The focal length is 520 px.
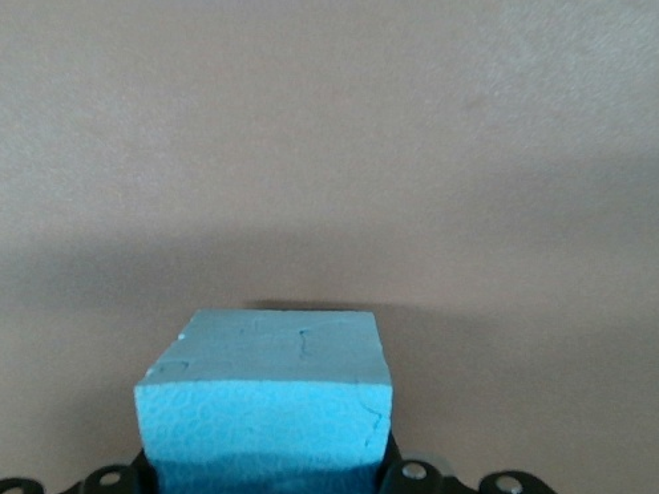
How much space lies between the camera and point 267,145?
0.181 metres

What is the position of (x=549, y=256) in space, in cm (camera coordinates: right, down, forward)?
(7.6, 0.3, 18.1)

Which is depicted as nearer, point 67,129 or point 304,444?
point 304,444

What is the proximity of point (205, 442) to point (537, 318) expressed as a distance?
12.5 cm

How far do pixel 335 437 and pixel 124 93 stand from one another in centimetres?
14.2

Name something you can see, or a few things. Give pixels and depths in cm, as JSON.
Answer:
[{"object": "cyan block", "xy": [269, 404], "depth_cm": 11.0}]

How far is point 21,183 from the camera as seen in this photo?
0.626ft

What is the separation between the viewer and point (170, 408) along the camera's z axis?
110 millimetres

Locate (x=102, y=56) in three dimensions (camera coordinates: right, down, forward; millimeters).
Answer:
(-82, -69, 181)

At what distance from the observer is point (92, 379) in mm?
200

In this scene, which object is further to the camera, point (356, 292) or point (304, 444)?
point (356, 292)

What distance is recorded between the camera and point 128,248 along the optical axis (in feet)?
0.623

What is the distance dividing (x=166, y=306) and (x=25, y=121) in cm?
8.8

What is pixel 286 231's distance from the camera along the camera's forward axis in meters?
0.184

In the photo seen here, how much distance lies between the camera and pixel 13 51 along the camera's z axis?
0.184 metres

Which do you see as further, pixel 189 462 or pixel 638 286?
pixel 638 286

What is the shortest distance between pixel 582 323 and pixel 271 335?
0.374 ft

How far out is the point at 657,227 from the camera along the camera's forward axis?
0.177 metres
